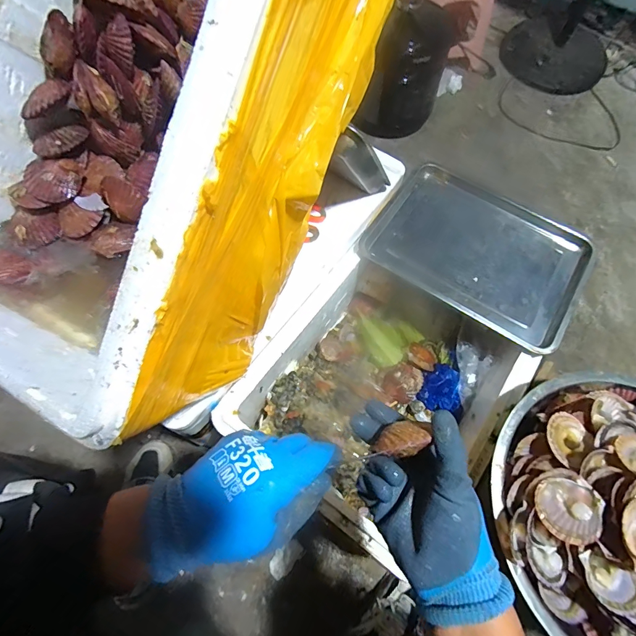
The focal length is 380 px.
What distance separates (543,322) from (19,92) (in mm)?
848

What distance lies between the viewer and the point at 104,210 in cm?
51.4

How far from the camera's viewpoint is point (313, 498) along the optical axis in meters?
0.312

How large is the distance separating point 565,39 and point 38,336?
1831mm

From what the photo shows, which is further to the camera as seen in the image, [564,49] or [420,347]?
[564,49]

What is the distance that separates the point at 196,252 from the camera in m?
0.323

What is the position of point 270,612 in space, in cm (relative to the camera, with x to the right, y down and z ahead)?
(-9.1, 56.1, 71.7)

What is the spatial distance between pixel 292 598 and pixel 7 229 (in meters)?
0.794

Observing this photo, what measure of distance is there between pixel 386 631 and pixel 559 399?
0.465 metres

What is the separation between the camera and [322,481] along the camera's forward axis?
0.316 metres

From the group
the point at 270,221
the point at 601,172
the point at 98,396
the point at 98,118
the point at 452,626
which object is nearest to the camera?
the point at 452,626

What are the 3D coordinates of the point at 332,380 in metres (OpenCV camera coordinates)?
(0.029, 0.124, 0.750)

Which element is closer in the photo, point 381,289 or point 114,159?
point 114,159

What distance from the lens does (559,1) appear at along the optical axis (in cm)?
142.1

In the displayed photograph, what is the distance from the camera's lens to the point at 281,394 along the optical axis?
27.94 inches

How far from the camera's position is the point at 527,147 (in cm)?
124.0

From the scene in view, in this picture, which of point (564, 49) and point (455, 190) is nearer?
point (455, 190)

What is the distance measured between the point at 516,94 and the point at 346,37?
128.9 cm

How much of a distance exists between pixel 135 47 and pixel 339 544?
89.1 cm

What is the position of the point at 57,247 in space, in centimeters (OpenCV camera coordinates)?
(-36.0, -9.8, 51.9)

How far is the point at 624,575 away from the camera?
429mm

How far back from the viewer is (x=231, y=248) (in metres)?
0.370

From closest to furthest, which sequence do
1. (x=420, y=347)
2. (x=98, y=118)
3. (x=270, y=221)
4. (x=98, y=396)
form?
1. (x=98, y=396)
2. (x=270, y=221)
3. (x=98, y=118)
4. (x=420, y=347)
